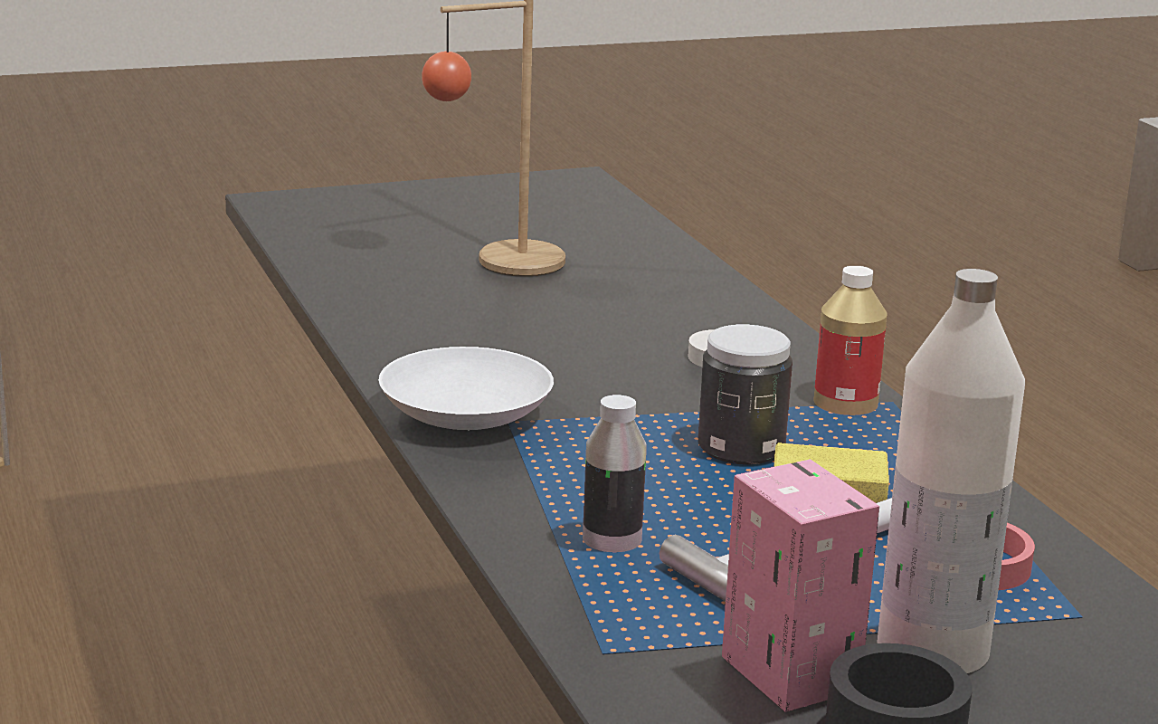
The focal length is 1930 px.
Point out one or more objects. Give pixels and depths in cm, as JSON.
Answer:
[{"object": "jar", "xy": [745, 394], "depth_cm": 179.3}, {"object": "box", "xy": [797, 578], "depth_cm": 138.4}]

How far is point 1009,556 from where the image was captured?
5.481 ft

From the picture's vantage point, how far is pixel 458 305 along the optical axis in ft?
7.224

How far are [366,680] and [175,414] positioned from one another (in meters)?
1.003

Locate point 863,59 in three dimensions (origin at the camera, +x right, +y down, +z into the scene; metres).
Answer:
(0.946, -1.006, 6.401)

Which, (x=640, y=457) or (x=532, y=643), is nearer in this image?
(x=532, y=643)

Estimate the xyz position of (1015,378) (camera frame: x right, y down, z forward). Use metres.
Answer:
(0.320, 0.012, 1.410)

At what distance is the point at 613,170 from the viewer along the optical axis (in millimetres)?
5093

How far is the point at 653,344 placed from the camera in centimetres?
211.0

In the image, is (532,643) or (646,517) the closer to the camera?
(532,643)

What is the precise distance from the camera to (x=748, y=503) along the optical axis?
1.426 m

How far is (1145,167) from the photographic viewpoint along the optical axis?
173.25 inches

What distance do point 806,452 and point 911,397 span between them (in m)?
0.364

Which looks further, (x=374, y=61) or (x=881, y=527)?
(x=374, y=61)

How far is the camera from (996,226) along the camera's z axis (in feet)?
15.592

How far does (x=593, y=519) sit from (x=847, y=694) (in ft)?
1.147

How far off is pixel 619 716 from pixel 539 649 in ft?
0.362

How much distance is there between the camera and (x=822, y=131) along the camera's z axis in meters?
5.530
